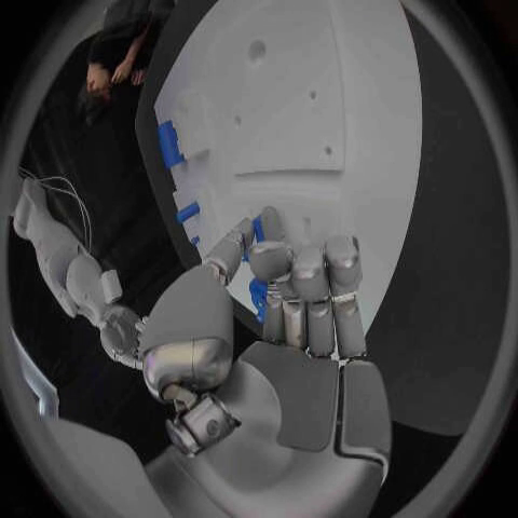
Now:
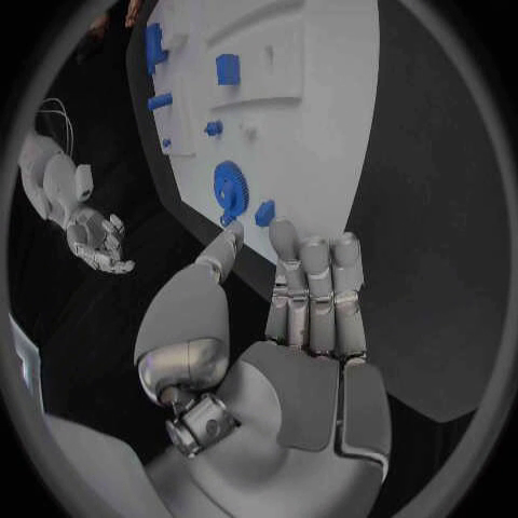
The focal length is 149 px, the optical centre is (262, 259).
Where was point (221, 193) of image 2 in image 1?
[259, 305]
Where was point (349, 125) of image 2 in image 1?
[378, 279]
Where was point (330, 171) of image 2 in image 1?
[360, 305]
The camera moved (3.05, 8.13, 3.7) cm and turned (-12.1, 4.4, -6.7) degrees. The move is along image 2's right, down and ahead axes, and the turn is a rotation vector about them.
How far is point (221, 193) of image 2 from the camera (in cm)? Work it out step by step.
Match in image 1: (259, 305)
Lens distortion: too large to triangulate
Estimated depth ≈ 19.6 cm
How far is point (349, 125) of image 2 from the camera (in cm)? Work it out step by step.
Match in image 1: (378, 279)
Lens distortion: too large to triangulate
Estimated depth ≈ 8.1 cm
